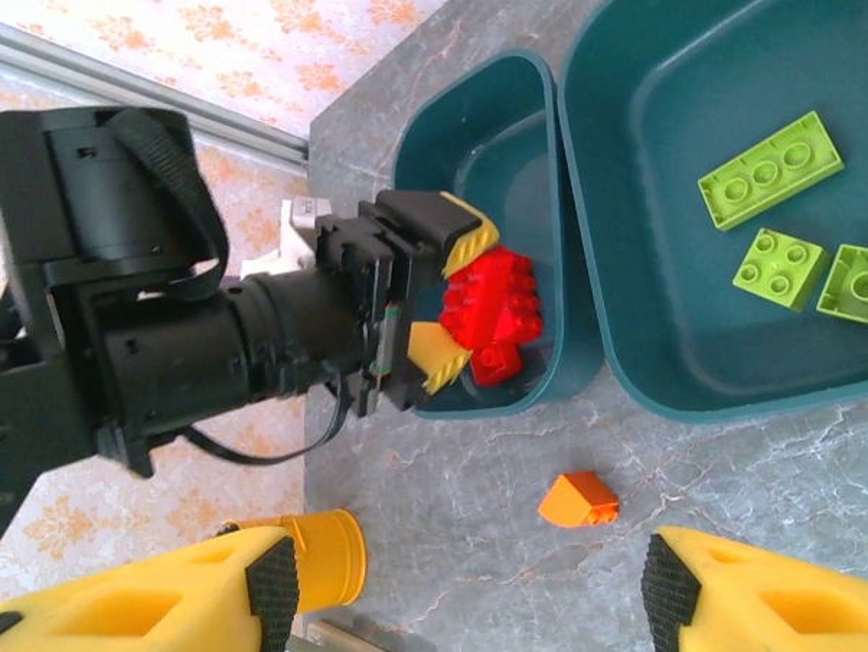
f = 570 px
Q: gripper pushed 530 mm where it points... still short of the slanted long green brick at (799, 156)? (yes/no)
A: no
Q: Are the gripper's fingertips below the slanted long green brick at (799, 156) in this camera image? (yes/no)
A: yes
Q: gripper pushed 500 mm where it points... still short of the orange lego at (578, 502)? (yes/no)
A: no
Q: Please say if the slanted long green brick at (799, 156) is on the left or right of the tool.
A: right
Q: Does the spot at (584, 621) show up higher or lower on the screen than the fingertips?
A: lower
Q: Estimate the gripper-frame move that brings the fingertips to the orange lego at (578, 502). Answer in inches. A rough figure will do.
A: right 3; down 6; forward 8
